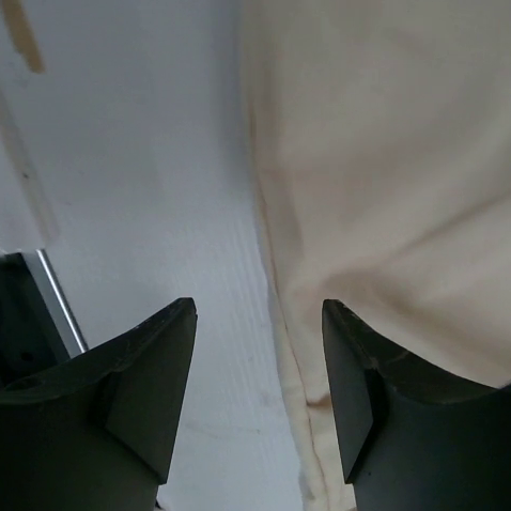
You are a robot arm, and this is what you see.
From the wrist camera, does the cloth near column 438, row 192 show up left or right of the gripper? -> I'd say right.
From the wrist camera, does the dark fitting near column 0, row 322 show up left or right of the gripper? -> I'd say left.
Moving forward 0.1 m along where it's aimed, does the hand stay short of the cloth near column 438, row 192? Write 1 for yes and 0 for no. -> 0
